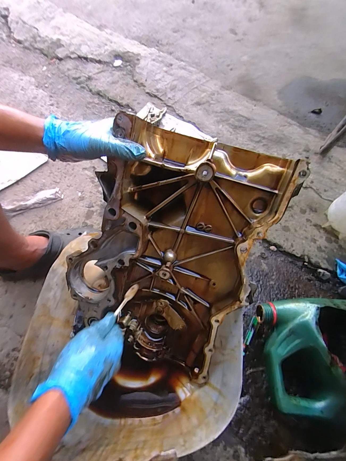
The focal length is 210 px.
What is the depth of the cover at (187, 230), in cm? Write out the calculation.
Opposite edges: (220, 143), (148, 362)
Actual size ≈ 38.4 cm
Size in pixels = √((220 − 148)² + (362 − 143)²) = 231 px
Distance = focal length × actual size / size in pixels = 210 × 38.4 / 231 = 34.9 cm
